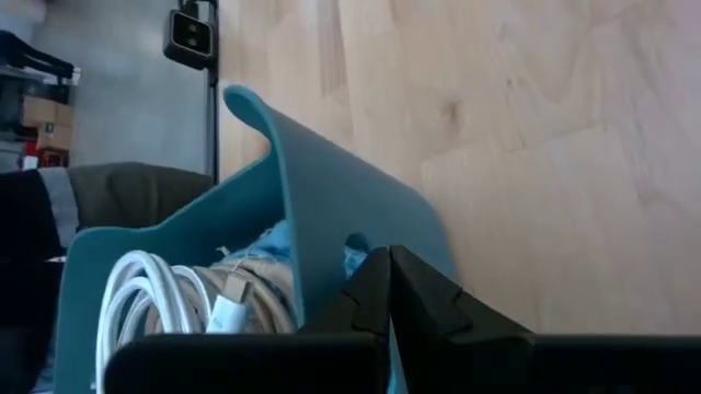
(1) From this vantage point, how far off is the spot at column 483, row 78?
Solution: 0.184 meters
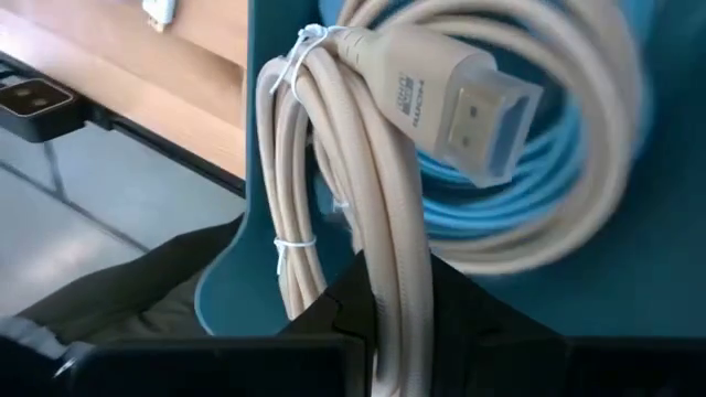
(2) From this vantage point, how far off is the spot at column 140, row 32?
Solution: 0.250 meters
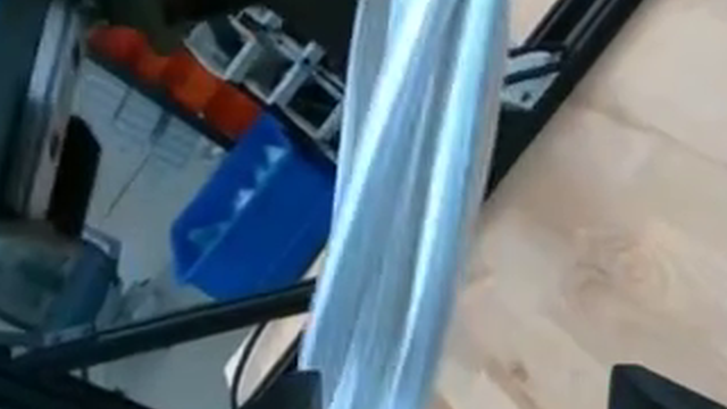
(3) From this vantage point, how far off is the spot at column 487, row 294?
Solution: 0.547 meters
